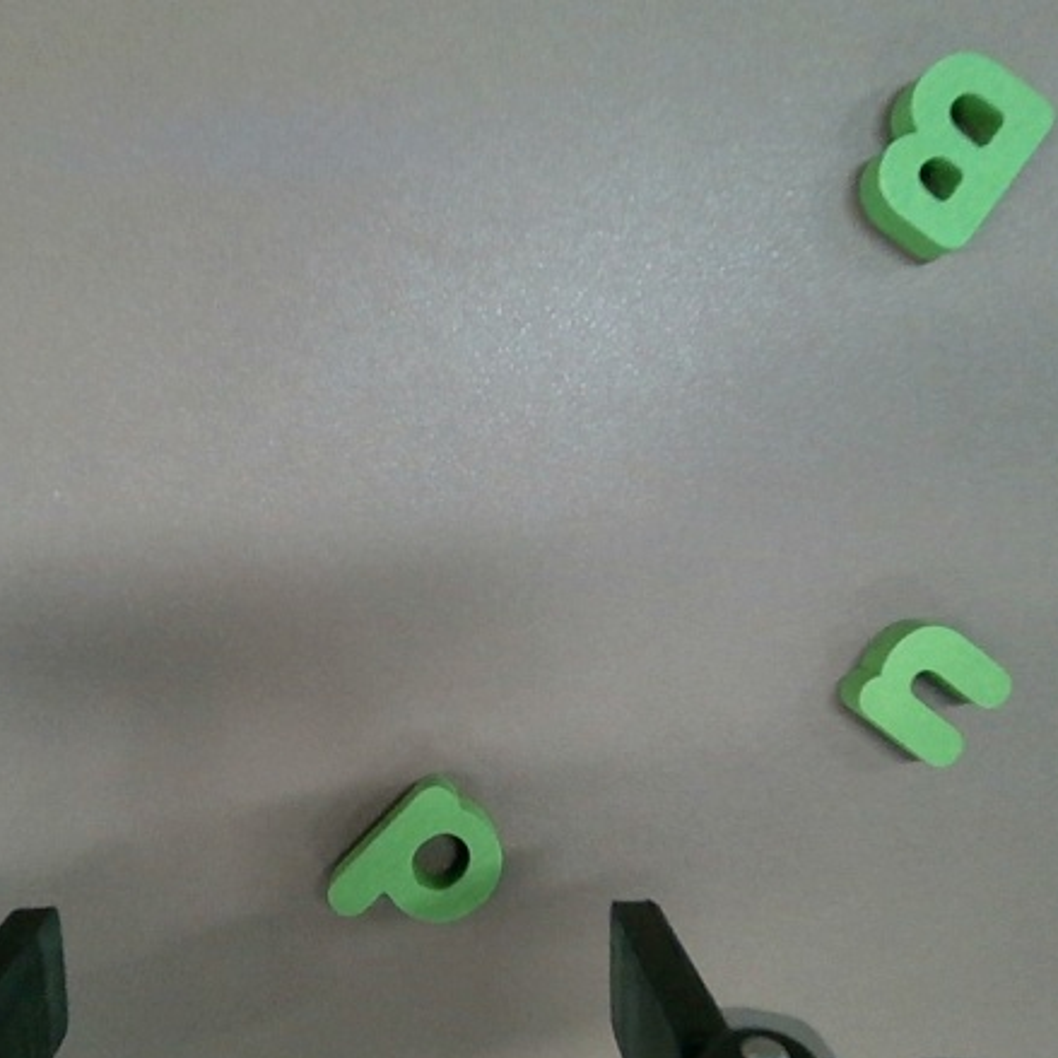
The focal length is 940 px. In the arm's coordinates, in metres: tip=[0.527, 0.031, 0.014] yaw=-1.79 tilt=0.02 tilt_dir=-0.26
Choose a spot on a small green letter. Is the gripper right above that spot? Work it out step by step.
Small green letter: at (970, 121)
Spot straight below the gripper: (342, 889)
Offset right in the image ≈ 0.118 m
Offset up in the image ≈ 0.143 m
Image right, in the arm's axes = (cos(yaw), sin(yaw)) = (cos(-1.79), sin(-1.79)) = (-0.217, -0.976)
Image up, in the arm's axes = (-sin(yaw), cos(yaw)) = (0.976, -0.217)
Move = offset right × image right + offset up × image up = 0.118 × (-0.217, -0.976) + 0.143 × (0.976, -0.217) = (0.114, -0.146) m
New position = tip + move = (0.527, 0.031) + (0.114, -0.146) = (0.641, -0.115) m
Length of the move = √(0.114² + (-0.146)²) = 0.185 m
Lined up (within 0.02 m)? 0.185 ≥ 0.02, so no
